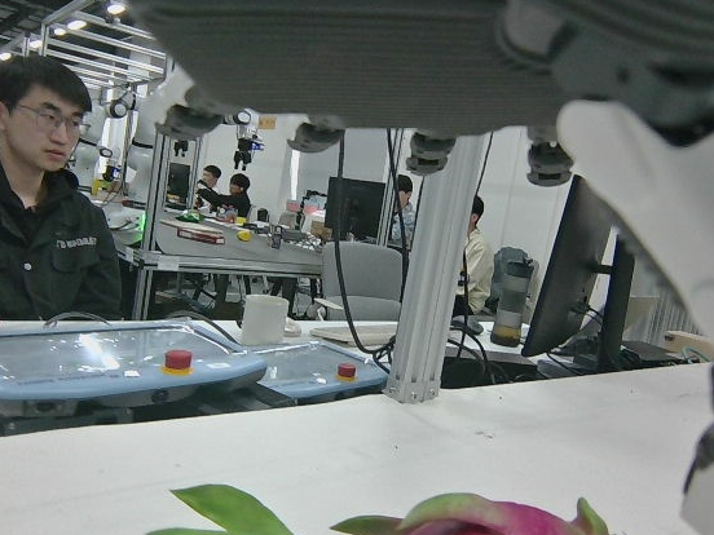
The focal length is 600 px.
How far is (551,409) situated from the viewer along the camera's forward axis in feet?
2.579

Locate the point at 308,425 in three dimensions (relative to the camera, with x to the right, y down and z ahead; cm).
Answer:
(-4.8, 15.9, 59.9)

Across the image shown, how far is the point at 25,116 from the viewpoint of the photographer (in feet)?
4.231

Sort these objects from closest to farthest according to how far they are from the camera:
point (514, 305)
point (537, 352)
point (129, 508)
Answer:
point (129, 508), point (537, 352), point (514, 305)

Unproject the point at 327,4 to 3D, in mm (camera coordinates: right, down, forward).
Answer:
(-4, -33, 74)

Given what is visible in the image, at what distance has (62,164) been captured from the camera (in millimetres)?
1384

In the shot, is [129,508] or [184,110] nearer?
[184,110]

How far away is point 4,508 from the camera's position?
1.269ft

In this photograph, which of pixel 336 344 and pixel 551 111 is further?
pixel 336 344

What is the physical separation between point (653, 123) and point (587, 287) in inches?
47.44

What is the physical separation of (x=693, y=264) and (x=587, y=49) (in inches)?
1.19

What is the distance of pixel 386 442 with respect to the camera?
59.0 centimetres

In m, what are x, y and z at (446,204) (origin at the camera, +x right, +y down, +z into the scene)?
(0.102, -0.071, 0.675)

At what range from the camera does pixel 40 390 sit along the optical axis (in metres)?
0.549

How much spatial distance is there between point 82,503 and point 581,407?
25.29 inches

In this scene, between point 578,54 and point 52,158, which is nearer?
point 578,54

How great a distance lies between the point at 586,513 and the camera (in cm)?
27.1

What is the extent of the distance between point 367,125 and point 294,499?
409mm

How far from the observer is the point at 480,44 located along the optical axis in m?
0.078

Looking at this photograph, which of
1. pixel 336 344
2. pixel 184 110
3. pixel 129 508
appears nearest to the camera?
pixel 184 110

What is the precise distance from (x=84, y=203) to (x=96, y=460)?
1.194m

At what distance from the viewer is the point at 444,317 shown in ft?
2.340

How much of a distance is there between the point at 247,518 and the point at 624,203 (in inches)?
10.36
